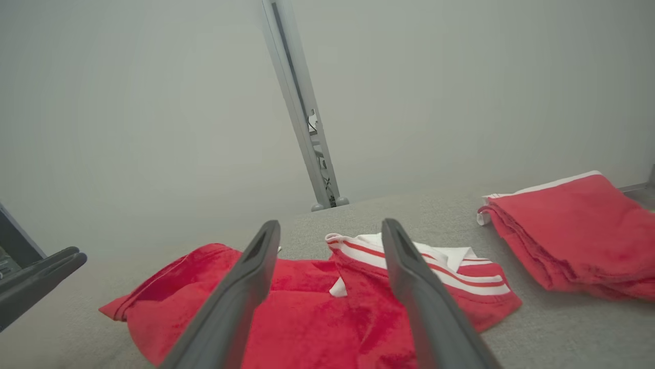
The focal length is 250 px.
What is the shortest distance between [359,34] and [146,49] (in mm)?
507

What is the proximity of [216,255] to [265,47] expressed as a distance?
1.618 ft

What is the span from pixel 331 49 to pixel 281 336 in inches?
23.31

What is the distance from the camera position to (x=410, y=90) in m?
0.625

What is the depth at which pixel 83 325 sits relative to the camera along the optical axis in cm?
30.7

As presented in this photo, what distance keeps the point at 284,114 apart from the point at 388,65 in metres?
0.280

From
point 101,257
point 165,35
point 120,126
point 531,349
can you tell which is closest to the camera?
point 531,349

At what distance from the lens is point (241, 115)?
0.658 metres

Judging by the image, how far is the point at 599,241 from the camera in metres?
0.199

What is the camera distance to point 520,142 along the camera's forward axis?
662 mm

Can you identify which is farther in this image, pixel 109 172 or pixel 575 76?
pixel 109 172

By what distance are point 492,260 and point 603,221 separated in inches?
4.09

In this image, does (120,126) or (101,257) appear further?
(101,257)

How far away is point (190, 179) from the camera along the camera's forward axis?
0.729 m

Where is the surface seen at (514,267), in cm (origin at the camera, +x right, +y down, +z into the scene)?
(17.4, 7.6, 23.2)

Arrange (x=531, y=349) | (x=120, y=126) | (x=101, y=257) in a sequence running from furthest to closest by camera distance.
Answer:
(x=101, y=257), (x=120, y=126), (x=531, y=349)

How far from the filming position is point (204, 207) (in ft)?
2.513

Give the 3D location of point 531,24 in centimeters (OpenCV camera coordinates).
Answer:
(46.1, -35.9, 54.8)

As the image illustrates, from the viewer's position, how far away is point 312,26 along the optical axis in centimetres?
58.1

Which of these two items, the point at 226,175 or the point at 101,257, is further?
the point at 101,257

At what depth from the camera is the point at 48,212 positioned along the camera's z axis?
2.546 ft

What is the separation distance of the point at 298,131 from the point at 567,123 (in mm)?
698

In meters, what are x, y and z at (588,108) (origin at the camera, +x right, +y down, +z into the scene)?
(0.661, -0.193, 0.613)
